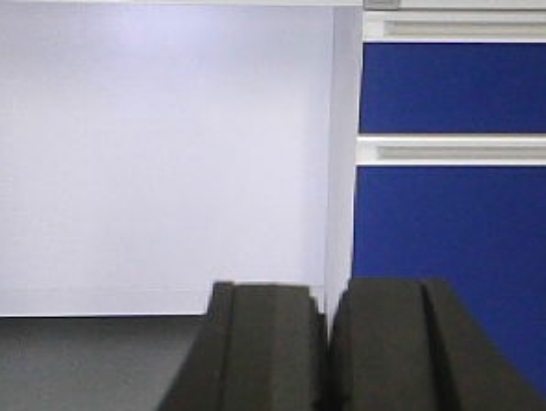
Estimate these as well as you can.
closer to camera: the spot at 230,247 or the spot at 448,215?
The spot at 448,215
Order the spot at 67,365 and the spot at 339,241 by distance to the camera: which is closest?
The spot at 339,241
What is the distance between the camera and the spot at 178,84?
1.32 meters
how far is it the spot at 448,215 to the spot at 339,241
0.18 meters
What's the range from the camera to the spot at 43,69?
1.31 meters
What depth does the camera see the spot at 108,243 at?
1.47 meters
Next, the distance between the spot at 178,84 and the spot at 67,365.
0.47 meters
